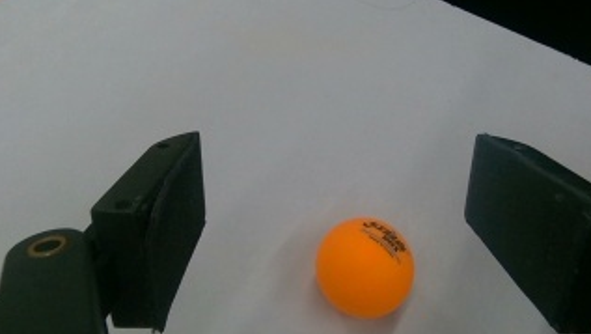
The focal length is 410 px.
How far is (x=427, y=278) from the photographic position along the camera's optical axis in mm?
191

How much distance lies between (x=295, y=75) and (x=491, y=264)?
154 mm

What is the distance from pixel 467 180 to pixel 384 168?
0.047 meters

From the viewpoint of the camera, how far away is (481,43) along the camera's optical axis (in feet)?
0.971

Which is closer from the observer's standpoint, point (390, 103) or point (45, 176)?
point (45, 176)

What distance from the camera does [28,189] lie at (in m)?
0.193

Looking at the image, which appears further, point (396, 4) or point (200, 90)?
point (396, 4)

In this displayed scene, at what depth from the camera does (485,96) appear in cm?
26.5

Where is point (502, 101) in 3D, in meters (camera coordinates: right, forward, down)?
(0.136, 0.264, -0.043)

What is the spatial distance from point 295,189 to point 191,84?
93 millimetres

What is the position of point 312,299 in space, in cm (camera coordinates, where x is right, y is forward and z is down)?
(0.7, 18.0, 5.8)

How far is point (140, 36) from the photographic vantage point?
26.1 cm

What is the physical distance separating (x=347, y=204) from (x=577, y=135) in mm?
163

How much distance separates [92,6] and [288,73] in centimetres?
14.5

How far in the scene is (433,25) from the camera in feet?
0.993

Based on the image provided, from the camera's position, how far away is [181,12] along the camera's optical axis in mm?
280

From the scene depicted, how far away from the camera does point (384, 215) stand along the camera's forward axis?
0.208 meters

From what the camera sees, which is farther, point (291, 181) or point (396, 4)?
point (396, 4)

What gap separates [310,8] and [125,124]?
0.161 meters

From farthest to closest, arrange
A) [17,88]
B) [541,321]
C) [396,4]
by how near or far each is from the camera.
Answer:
[396,4]
[17,88]
[541,321]

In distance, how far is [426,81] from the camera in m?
0.268

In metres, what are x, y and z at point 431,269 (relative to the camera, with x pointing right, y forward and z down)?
(0.065, 0.194, 0.049)

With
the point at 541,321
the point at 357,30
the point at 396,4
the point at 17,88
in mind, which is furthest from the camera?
the point at 396,4
